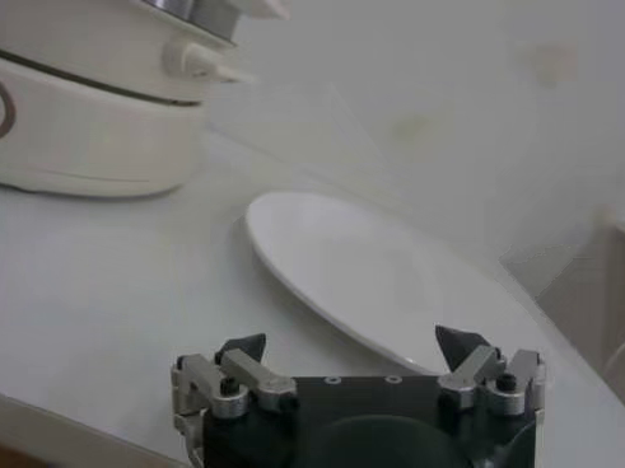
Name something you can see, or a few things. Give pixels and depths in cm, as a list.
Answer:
- flat white plate (357, 275): 40.2 cm

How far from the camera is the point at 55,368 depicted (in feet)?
0.62

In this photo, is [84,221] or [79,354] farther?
[84,221]

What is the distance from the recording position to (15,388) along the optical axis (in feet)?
0.57

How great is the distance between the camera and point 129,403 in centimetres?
18.6

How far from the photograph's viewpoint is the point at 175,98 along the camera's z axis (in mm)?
345

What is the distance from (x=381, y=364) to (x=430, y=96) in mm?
529

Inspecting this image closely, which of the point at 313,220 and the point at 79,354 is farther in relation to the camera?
the point at 313,220

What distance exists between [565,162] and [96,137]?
705 millimetres

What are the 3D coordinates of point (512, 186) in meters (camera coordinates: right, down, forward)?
(0.348, -0.083, 0.712)

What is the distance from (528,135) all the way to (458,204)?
160 millimetres

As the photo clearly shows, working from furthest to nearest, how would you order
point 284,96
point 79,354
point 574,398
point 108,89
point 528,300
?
point 284,96, point 528,300, point 574,398, point 108,89, point 79,354

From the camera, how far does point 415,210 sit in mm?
737

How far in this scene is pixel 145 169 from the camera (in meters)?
0.35

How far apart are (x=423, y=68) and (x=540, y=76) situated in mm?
190

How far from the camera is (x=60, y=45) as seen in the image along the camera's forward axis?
0.877ft

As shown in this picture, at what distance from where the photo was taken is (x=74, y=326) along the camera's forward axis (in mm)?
215

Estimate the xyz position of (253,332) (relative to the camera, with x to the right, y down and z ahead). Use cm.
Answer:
(-3.7, 6.2, 26.5)
